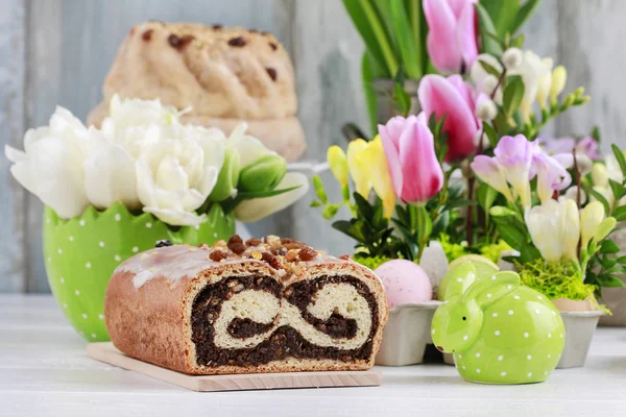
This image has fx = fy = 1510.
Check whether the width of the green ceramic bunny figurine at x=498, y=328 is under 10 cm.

Yes

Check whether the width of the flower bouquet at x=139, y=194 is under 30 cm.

Yes

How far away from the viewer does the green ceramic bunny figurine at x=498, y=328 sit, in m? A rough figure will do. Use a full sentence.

The camera sees the green ceramic bunny figurine at x=498, y=328 at a depth of 0.88 m.

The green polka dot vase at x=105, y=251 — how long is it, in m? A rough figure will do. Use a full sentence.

Judging from the image, the green polka dot vase at x=105, y=251 is about 0.13 m long.

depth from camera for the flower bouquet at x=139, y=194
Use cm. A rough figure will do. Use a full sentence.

The flower bouquet at x=139, y=194 has a depth from the camera of 102 cm.

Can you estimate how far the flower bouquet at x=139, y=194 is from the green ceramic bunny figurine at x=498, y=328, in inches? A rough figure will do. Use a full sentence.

distance from the green ceramic bunny figurine at x=498, y=328 to the flower bouquet at x=139, y=194 is roughly 11 in

